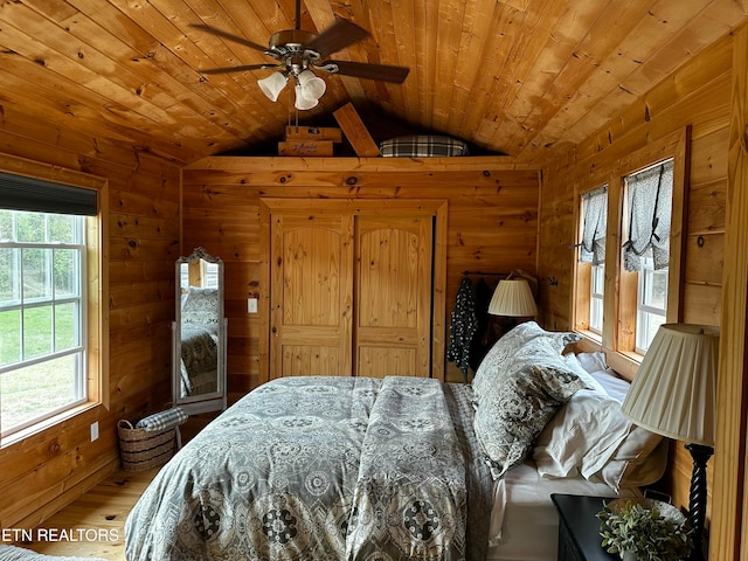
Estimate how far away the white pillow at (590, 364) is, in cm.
252.0
